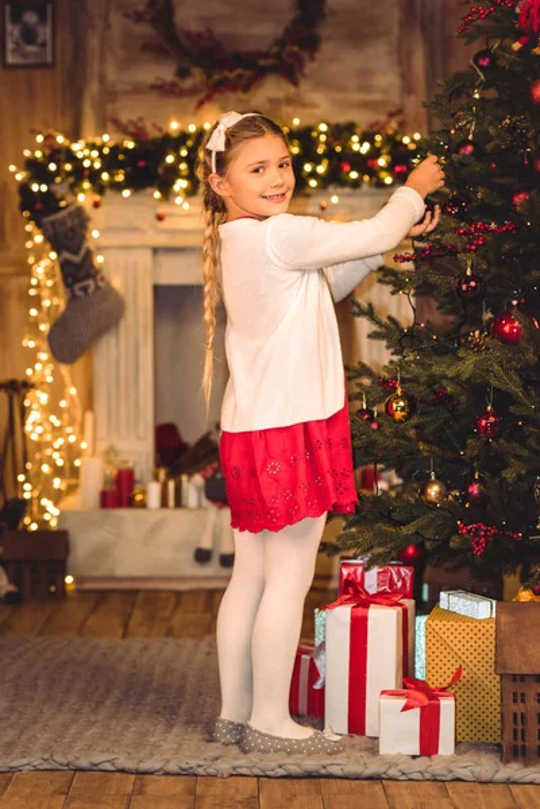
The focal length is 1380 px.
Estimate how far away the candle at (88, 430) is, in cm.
587.9
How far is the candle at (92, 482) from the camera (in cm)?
569.1
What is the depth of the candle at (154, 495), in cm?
568.0
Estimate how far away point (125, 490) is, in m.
5.754
